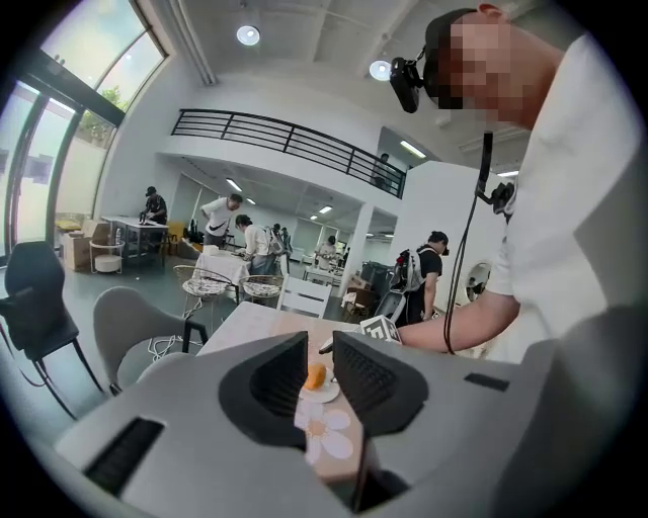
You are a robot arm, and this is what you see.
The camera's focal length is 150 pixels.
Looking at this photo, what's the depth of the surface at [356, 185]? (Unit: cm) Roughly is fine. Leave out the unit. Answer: 324
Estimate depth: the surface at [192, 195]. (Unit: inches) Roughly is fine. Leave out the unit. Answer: 161
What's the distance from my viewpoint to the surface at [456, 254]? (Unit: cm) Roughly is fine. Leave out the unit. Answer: 199
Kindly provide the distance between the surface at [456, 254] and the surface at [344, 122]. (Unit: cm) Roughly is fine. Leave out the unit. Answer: 382
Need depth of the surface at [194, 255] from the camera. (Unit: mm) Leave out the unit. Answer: 3683
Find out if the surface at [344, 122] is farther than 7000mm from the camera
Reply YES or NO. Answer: NO
